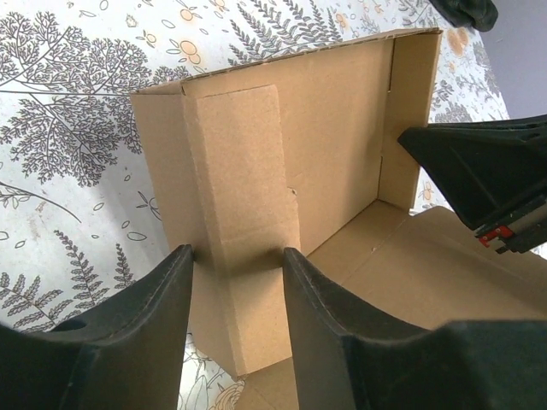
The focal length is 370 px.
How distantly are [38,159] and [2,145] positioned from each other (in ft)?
0.05

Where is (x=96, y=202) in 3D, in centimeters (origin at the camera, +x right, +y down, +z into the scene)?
(-8.6, -0.1, 17.2)

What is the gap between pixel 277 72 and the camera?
183 mm

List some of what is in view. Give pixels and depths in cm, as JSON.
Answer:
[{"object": "red-and-white tag", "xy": [495, 235], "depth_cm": 23.6}]

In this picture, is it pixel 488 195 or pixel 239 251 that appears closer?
pixel 239 251

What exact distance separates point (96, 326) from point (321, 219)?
0.652 ft

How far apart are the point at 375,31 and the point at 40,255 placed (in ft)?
1.22

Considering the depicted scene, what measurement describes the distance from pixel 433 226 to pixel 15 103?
0.27 metres

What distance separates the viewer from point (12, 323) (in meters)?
0.14

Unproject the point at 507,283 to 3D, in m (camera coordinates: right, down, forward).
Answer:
(0.141, 0.048, 0.232)

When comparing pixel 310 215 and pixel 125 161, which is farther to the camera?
pixel 310 215

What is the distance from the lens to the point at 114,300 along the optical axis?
0.292 ft

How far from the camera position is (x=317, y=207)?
24.7cm

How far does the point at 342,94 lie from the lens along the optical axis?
22.9 centimetres

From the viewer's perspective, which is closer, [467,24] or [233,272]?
[233,272]

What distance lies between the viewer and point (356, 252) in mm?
258

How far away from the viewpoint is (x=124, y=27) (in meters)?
0.20

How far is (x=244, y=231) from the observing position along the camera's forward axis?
13.8 cm
